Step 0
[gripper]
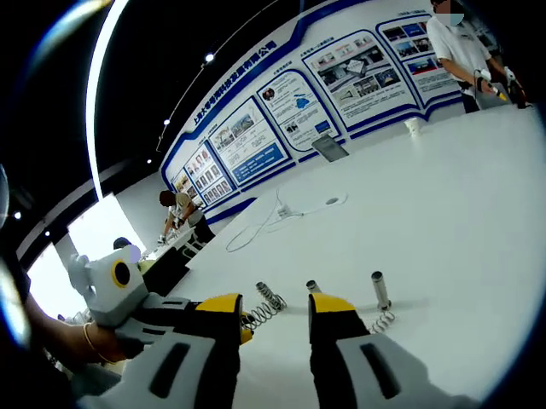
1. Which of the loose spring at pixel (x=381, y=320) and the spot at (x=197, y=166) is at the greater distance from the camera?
The spot at (x=197, y=166).
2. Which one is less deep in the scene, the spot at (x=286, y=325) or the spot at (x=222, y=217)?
The spot at (x=286, y=325).
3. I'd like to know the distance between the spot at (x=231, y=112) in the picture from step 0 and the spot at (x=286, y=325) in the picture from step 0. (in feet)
About 9.2 feet.
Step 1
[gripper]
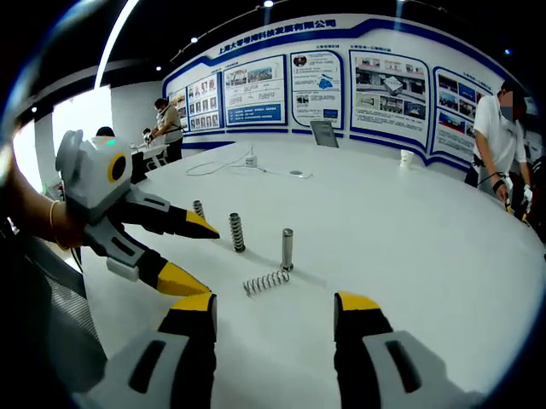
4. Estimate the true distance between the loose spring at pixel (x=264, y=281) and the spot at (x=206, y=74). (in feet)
About 11.9 feet.
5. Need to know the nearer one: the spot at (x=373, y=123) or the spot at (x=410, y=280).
The spot at (x=410, y=280).
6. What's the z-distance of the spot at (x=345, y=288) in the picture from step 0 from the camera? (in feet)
About 0.7 feet.
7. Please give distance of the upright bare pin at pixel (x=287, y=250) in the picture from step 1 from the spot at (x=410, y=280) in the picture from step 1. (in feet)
About 0.6 feet.
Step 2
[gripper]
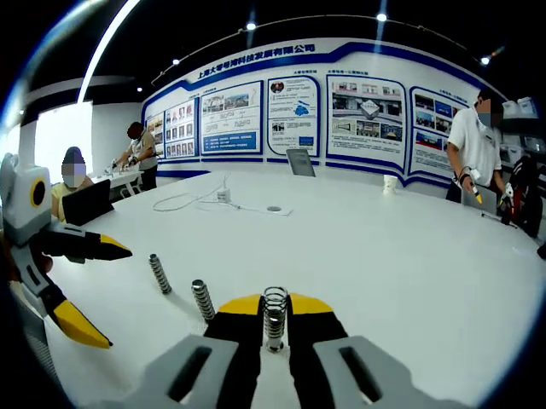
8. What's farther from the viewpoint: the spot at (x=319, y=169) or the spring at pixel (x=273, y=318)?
The spot at (x=319, y=169).
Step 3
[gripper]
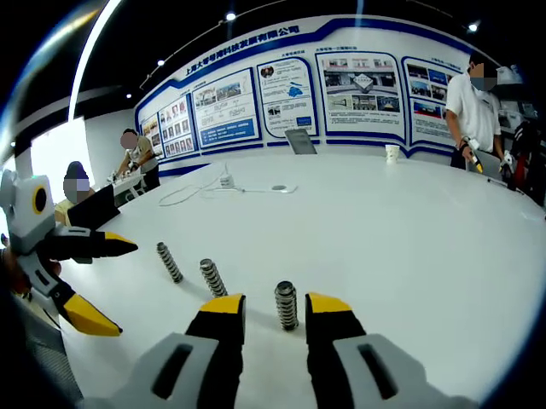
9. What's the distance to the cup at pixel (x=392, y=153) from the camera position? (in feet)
About 2.1 feet.
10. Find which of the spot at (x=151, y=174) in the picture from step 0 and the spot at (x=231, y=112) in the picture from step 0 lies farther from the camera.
The spot at (x=151, y=174) in the picture from step 0.
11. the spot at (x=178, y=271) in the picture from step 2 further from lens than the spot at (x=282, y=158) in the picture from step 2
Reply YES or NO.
NO.
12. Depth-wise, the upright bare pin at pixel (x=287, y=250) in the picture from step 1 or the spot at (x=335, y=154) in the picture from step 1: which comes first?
The upright bare pin at pixel (x=287, y=250) in the picture from step 1.
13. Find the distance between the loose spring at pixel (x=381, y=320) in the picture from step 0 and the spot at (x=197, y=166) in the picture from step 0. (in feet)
About 12.3 feet.
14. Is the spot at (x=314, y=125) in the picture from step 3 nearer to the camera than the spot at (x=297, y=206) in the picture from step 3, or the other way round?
The spot at (x=297, y=206) in the picture from step 3.
